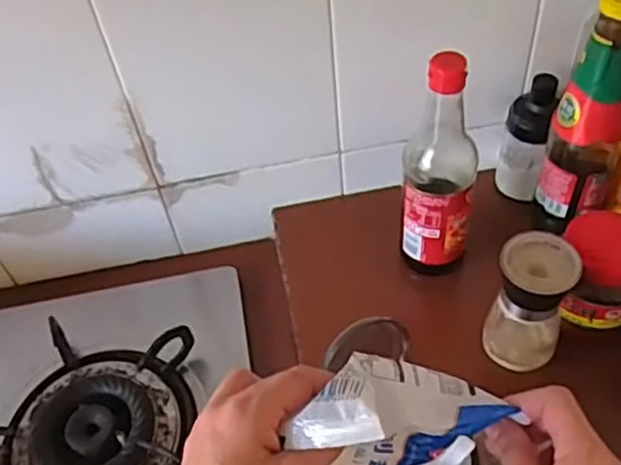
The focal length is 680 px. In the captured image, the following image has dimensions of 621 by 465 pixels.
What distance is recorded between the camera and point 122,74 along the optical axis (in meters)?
0.625

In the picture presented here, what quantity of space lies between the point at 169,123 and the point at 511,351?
1.284 feet

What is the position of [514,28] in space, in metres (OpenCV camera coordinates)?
(0.204, -0.204, 0.680)

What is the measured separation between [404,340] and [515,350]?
17.4cm

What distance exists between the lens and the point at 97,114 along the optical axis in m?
0.652

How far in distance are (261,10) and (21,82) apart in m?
0.230

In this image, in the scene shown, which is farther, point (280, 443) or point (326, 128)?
point (326, 128)

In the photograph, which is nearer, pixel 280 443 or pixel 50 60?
pixel 280 443

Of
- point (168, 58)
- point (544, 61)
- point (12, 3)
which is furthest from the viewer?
point (544, 61)

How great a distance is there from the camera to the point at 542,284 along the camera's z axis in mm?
552

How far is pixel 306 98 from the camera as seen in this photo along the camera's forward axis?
0.687m

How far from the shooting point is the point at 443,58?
540 millimetres

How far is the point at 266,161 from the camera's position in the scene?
2.402 ft

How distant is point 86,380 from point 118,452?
0.086m

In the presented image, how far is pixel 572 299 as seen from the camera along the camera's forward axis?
0.609m

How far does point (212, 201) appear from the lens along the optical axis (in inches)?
29.85

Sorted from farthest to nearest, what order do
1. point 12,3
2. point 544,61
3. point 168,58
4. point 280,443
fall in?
point 544,61, point 168,58, point 12,3, point 280,443

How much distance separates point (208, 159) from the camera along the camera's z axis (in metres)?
0.716

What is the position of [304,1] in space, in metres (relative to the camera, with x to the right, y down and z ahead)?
(-0.005, -0.208, 0.609)

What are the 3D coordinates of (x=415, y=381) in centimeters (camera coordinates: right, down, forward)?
(6.0, 8.6, 39.3)

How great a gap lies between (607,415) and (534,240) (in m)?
0.311

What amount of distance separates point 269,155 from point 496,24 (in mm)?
266

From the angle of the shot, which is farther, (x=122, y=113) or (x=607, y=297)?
(x=122, y=113)
